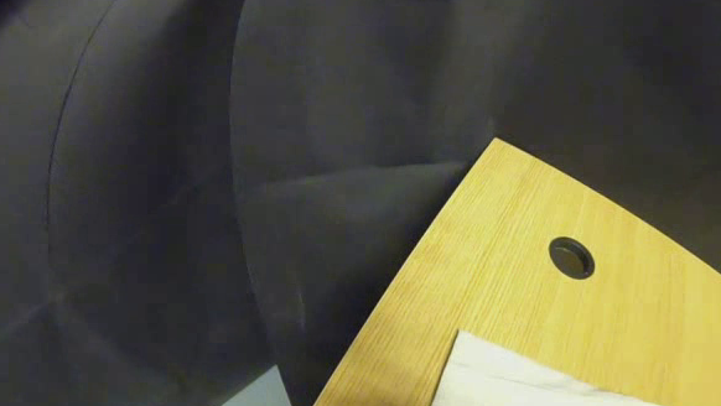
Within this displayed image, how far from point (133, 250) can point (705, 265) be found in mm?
761

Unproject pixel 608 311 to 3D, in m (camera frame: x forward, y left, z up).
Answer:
(0.339, -0.257, -0.120)

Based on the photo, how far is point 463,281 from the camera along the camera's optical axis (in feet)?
1.125

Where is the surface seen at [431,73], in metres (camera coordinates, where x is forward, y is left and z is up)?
(0.430, -0.070, 0.171)

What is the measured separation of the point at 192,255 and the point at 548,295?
409 mm

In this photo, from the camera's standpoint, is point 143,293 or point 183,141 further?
point 143,293

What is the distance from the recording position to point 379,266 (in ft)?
2.043

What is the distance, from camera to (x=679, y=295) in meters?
0.371

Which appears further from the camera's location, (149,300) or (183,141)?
(149,300)

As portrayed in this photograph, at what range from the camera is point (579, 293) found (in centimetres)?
35.1

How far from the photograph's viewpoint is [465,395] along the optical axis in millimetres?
257

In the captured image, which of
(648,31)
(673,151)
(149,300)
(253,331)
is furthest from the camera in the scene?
(253,331)

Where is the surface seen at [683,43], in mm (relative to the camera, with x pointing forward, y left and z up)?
(284, -301, 222)

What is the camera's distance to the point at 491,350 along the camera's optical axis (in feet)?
0.946

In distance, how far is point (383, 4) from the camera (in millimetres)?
349

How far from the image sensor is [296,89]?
38.7 cm

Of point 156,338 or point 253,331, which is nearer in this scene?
point 156,338

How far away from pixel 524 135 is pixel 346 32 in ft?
0.925

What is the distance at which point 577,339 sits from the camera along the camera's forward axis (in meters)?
0.310

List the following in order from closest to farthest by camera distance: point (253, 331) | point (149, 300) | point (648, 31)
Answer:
1. point (648, 31)
2. point (149, 300)
3. point (253, 331)

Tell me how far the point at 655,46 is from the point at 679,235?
0.322 m

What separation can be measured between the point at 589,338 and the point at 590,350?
15 mm

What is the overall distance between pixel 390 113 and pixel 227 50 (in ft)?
0.687
